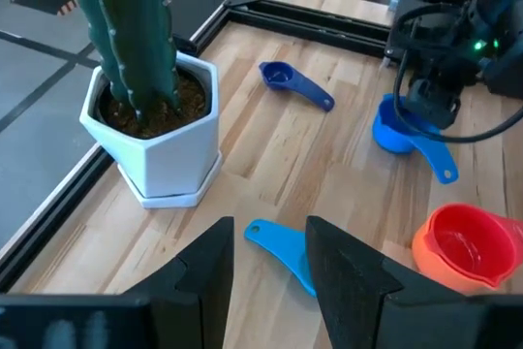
| jaw tips to the light blue cup at x=283, y=249 forward along the tool axis (centimeters) | 19.6 |
| side offset from the fingertips to the light blue cup at x=283, y=249 (centimeters; count left as positive) | -3.0 |
| vertical error from the gripper axis to the light blue cup at x=283, y=249, wrist view (centimeters; count down as positive) | 13.4 |
